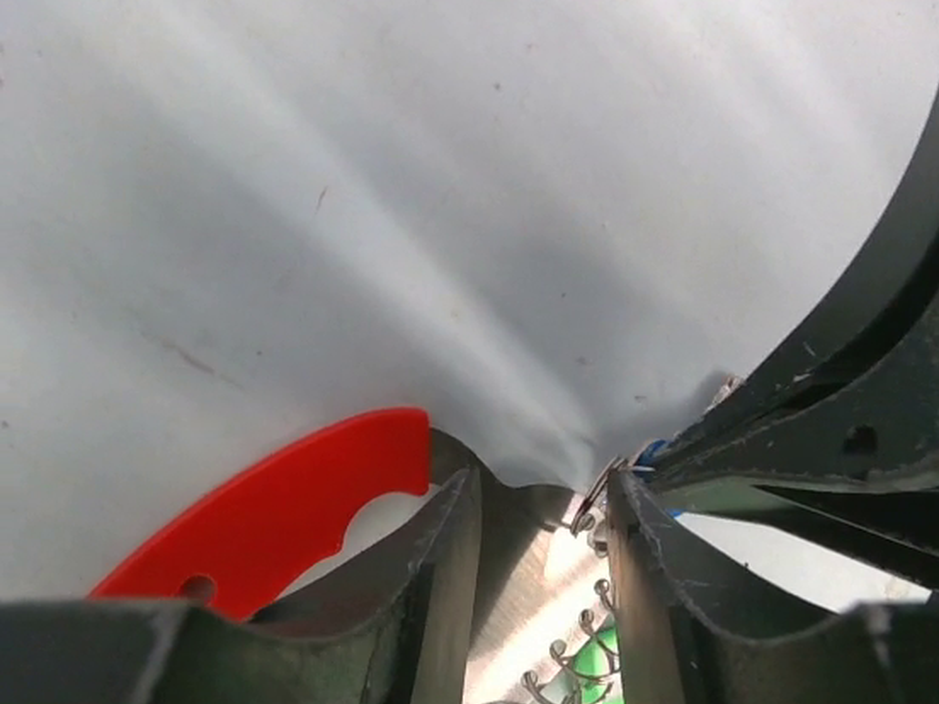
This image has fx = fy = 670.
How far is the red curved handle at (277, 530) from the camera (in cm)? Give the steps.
Physical size ≈ 2.6 cm
Opposite edges: (238, 475), (306, 570)
Size in the image = √((306 - 238)² + (570 - 475)²) = 117 px
Depth = focal length × physical size / size in the image = 670 × 2.6 / 117 = 14.9 cm
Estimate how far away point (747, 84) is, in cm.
19.3
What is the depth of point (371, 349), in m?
0.153
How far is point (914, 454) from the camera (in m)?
0.086
